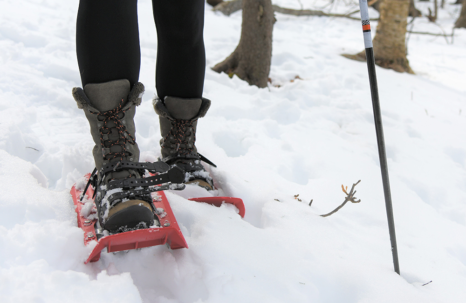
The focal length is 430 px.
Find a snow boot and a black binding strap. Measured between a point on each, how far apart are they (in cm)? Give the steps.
Snow boot: at (114, 150), depth ~ 96.0 cm
Black binding strap: at (140, 192), depth ~ 90.7 cm
Difference across the image ~ 11.3 cm
Depth difference = 96.0 - 90.7 = 5.3 cm
Straight-line distance = sqrt(difference across the image**2 + depth difference**2) = sqrt(11.3**2 + 5.3**2) = 12.5 cm
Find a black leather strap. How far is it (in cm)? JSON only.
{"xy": [135, 166], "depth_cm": 94.0}
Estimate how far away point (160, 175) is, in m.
0.92
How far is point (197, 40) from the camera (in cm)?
112.5
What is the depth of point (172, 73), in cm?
113.2
